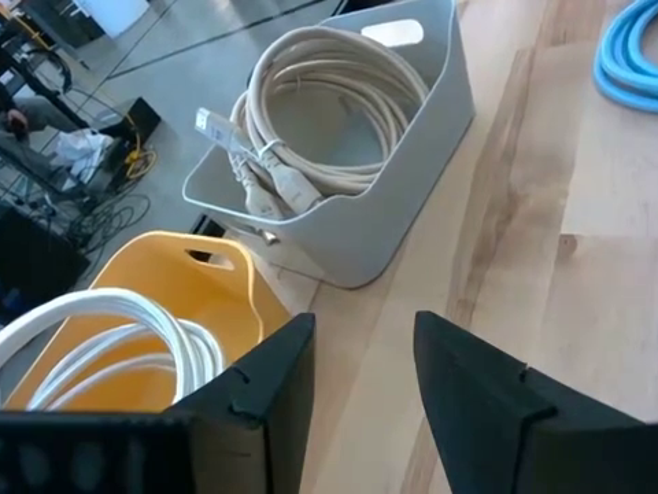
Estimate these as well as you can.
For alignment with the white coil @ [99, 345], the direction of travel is left.
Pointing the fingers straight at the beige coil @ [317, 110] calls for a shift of 0.014 m left and 0.040 m up.
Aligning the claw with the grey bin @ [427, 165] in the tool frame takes 0.061 m right and 0.008 m up.
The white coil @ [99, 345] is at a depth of 0.284 m.
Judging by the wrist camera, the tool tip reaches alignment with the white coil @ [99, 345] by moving down.
